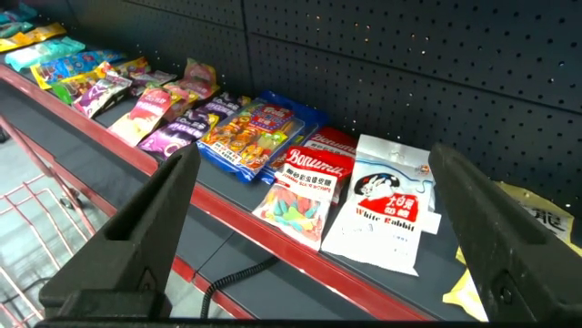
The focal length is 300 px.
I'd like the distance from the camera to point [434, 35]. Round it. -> 0.46 m.
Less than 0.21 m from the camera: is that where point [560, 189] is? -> No
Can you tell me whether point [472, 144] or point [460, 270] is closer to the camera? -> Point [460, 270] is closer to the camera.
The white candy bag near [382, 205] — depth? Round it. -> The white candy bag near [382, 205] sits about 0.47 m away.
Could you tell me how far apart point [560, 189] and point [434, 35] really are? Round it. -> Around 0.33 m.
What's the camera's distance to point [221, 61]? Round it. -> 0.76 m or so.
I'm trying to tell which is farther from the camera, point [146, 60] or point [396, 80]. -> That's point [146, 60].
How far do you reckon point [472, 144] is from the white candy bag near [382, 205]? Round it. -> ~0.22 m
